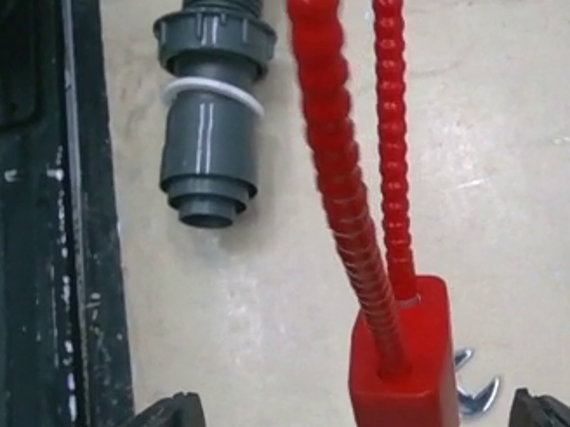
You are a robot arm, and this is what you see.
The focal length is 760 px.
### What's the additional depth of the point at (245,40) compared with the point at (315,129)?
approx. 33.5 cm

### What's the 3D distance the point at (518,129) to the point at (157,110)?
approx. 22.1 cm

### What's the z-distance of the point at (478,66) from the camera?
approx. 42.1 cm

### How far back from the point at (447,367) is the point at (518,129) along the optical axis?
approx. 26.1 cm

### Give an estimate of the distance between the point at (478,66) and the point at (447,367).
approx. 31.2 cm

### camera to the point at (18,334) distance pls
approx. 46.1 cm

